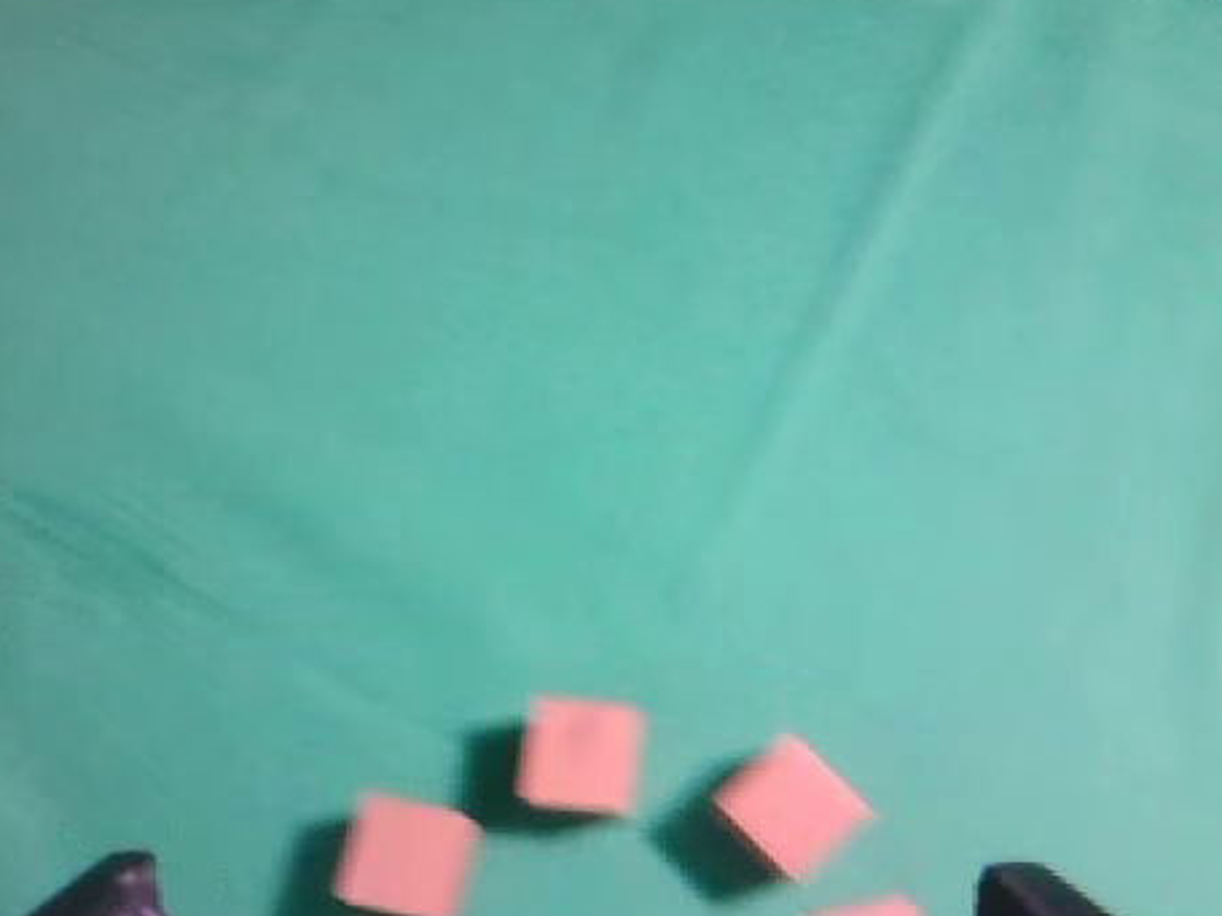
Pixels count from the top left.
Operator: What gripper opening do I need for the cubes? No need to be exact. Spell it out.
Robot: three centimetres
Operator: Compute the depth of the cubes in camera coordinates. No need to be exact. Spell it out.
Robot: thirty-seven centimetres
